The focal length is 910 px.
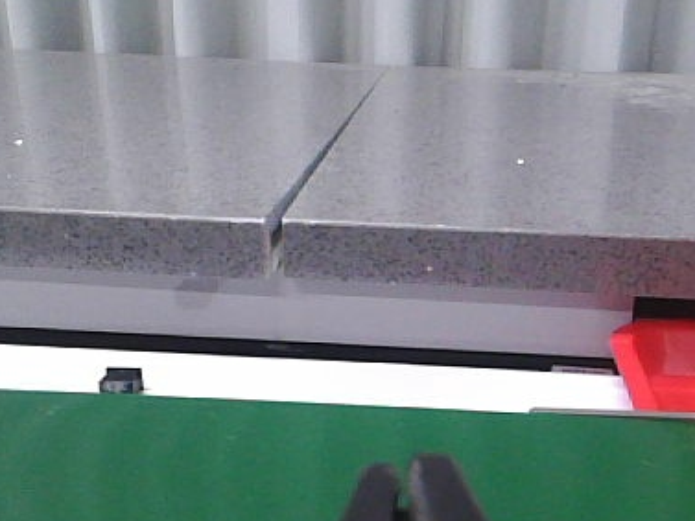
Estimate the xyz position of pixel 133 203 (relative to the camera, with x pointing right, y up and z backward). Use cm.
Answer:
(-13.2, 3.5, -57.4)

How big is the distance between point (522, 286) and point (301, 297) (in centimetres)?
13.8

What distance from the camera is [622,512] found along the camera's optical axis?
317mm

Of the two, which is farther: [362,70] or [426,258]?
[362,70]

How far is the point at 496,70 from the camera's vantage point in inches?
42.22

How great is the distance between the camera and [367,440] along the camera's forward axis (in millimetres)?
363

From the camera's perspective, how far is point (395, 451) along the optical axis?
1.167 feet

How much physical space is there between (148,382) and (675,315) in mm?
322

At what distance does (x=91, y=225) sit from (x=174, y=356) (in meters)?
0.10

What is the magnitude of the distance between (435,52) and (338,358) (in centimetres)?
65.6

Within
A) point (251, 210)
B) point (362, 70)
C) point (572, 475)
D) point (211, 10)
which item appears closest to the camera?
point (572, 475)

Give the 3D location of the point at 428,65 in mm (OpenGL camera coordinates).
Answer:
(102, 245, -1144)

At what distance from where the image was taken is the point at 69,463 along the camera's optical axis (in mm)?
353

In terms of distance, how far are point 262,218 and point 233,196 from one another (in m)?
0.05

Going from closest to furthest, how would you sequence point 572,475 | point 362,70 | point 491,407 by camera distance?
point 572,475 → point 491,407 → point 362,70

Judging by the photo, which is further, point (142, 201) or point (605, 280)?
point (142, 201)

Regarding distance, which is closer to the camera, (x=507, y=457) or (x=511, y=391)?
(x=507, y=457)

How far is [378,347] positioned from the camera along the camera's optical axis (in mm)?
578

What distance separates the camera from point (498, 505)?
0.32 metres

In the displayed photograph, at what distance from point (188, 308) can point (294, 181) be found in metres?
0.11

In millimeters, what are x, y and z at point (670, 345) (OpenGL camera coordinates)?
(194, -51, -537)

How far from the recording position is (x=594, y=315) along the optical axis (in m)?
0.55

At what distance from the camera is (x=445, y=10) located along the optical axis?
1126mm
